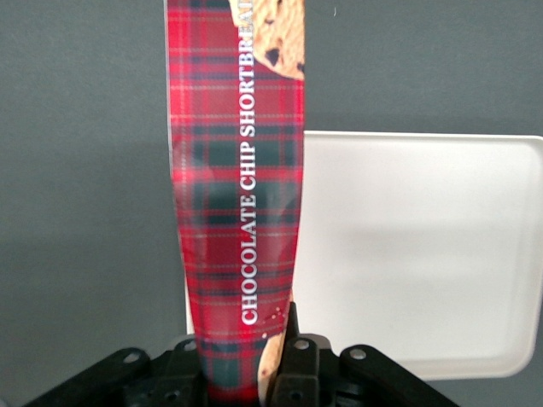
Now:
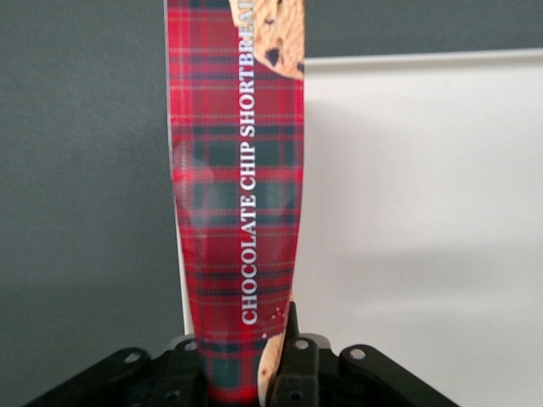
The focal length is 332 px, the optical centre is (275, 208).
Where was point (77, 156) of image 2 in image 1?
[115, 182]
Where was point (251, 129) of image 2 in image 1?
moved
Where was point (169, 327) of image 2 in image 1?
[175, 297]
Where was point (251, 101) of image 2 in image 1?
moved
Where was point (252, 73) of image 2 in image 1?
moved
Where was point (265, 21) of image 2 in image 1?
moved
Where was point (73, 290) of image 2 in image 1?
[111, 270]
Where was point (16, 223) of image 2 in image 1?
[73, 225]
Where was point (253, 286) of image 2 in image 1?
moved
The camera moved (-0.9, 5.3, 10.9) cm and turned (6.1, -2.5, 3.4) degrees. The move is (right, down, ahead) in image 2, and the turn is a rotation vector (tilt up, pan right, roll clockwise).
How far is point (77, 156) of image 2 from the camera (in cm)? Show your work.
Same point in image 1: (115, 182)
Lens distortion: small
Without the rotation = (115, 182) rotated by (-6.1, 2.5, -3.4) degrees = (132, 226)
Disparity in y = 226 − 156 = 70 px
Pixels from centre = 226 − 208 = 18 px
Depth = (focal length × move down − pixels from centre × move ahead) ÷ disparity = (332 × 5.3 − 18 × 10.9) ÷ 70 = (1759.6 − 196.2) ÷ 70 = 1563.4 ÷ 70 = 22.3 cm
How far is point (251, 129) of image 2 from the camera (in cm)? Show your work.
Same point in image 1: it moved, so can't triangulate
Depth by eye ≈ 10.0 cm
